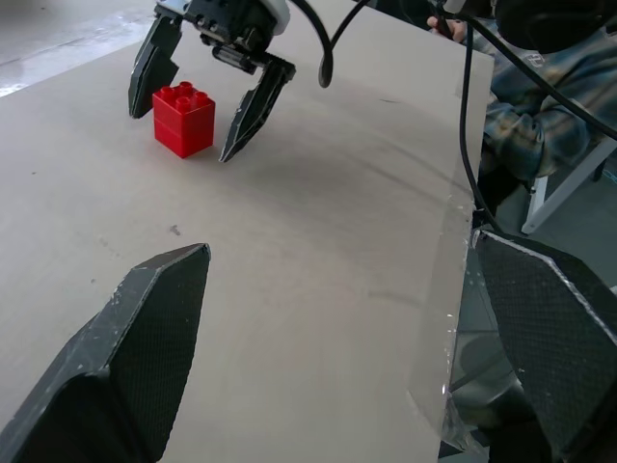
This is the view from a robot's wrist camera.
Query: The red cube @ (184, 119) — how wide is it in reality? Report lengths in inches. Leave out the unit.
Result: 1.7
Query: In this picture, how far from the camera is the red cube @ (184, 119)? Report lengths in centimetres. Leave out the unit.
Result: 25.4
